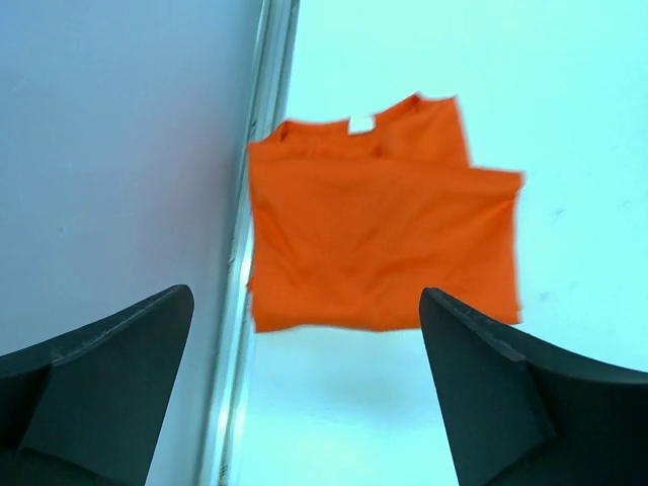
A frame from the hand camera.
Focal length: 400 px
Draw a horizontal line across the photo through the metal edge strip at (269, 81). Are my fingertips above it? No.
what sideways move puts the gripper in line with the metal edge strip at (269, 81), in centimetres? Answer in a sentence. Centering the tool tip on the metal edge strip at (269, 81) calls for a sideways translation of 5.4 centimetres to the left.
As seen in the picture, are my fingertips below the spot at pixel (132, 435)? No.
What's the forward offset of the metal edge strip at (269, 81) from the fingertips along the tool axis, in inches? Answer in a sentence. In the gripper's forward direction, the gap from the tips to the metal edge strip at (269, 81) measures 14.0 inches.
